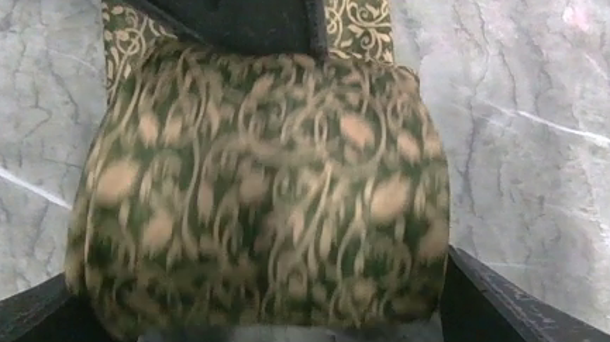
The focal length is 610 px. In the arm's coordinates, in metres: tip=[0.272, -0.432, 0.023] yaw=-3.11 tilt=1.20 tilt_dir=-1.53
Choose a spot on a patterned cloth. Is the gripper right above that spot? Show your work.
Patterned cloth: pixel (262, 211)
Spot straight below the gripper: (292, 258)
Error right in the picture ≈ -0.002 m
Error up in the picture ≈ -0.001 m
Picture right, in the arm's axes = (cos(yaw), sin(yaw)) = (cos(-3.11), sin(-3.11)) = (-1.000, -0.032)
Picture up, in the arm's axes = (-sin(yaw), cos(yaw)) = (0.032, -1.000)
Move = error right × picture right + error up × picture up = -0.002 × (-1.000, -0.032) + (-0.001) × (0.032, -1.000) = (0.002, 0.001) m
New position = tip + move = (0.272, -0.432) + (0.002, 0.001) = (0.274, -0.431) m
Length of the move = √(0.002² + 0.001²) = 0.002 m
Lined up (within 0.02 m)? 0.002 < 0.02, so yes
